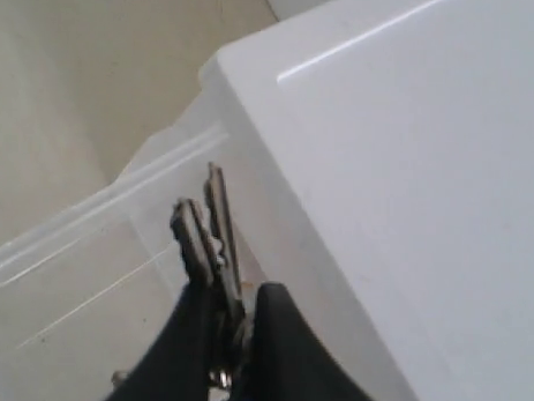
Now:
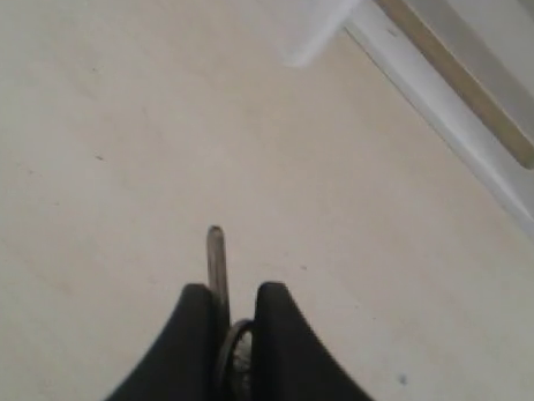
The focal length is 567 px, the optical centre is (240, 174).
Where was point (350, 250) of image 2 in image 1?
out of view
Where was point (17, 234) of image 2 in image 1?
out of view
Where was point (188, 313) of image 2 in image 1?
on the gripper
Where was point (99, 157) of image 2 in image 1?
out of view
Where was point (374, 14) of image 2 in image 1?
hidden
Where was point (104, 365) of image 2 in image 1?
out of view
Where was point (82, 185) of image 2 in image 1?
out of view
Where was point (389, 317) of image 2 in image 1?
out of view
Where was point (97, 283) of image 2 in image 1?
out of view
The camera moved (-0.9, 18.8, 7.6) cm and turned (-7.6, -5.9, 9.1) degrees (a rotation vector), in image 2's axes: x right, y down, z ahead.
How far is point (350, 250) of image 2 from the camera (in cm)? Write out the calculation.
Same point in image 1: out of view, so can't triangulate
Estimated depth: about 31.5 cm
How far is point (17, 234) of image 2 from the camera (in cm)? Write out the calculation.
Same point in image 1: out of view, so can't triangulate
Estimated depth: about 26.9 cm
